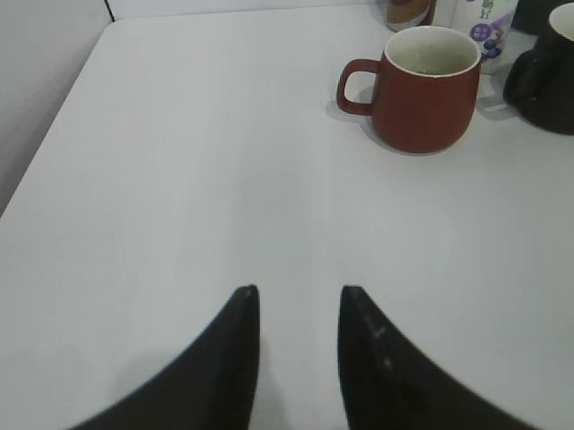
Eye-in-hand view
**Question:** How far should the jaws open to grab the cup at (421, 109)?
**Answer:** A gripper closing on the cup at (421, 109) needs an opening of about 117 mm.

